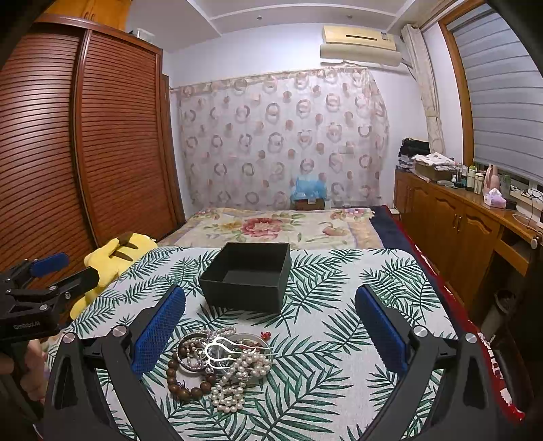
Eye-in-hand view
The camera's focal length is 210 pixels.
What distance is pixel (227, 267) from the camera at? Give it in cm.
40.8

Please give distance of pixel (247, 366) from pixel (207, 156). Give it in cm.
229.6

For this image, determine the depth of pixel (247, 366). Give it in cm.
20.3

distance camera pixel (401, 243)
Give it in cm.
96.5

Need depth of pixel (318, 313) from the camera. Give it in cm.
29.2

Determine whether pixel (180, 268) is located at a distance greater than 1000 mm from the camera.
No.

